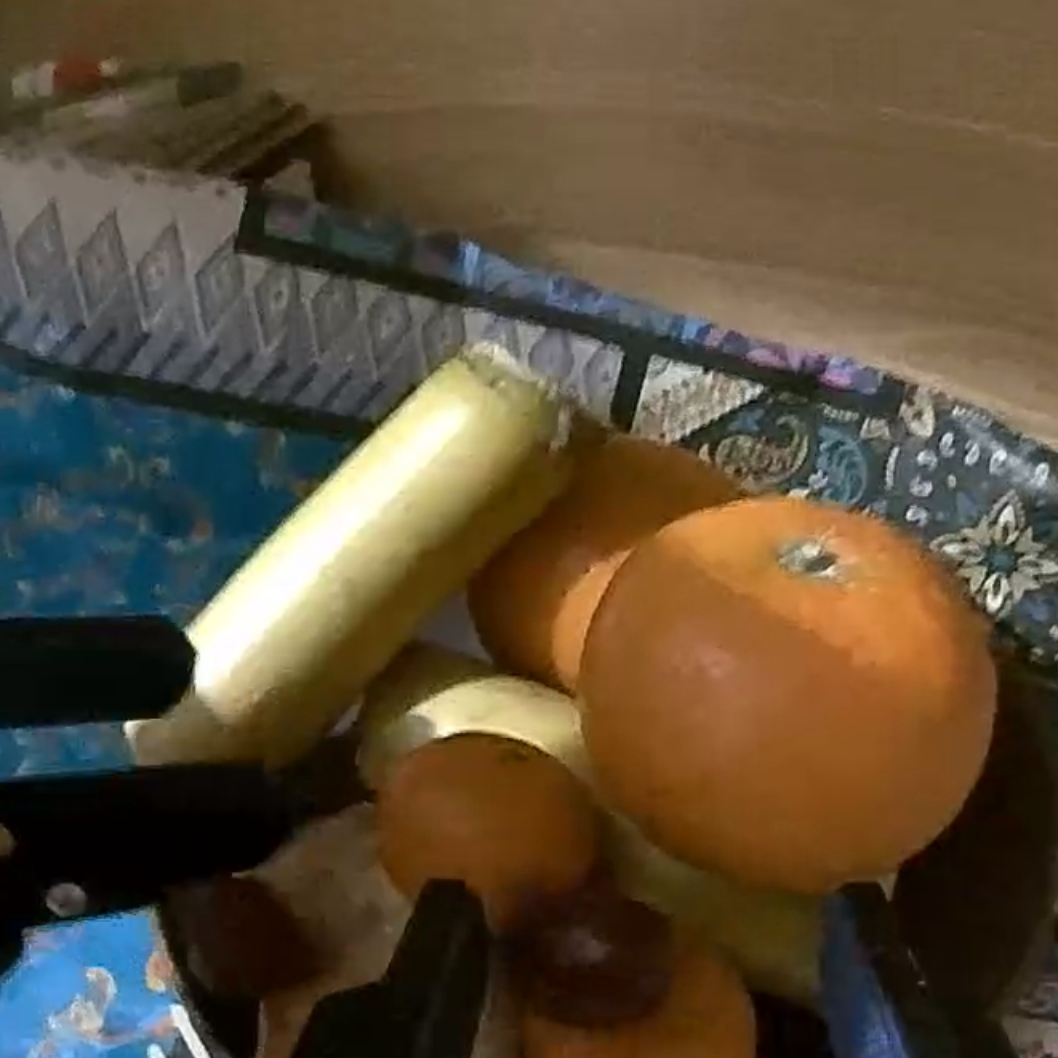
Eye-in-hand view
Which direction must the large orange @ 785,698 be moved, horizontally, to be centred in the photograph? Left.
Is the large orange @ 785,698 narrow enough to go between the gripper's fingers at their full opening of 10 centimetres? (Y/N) Y.
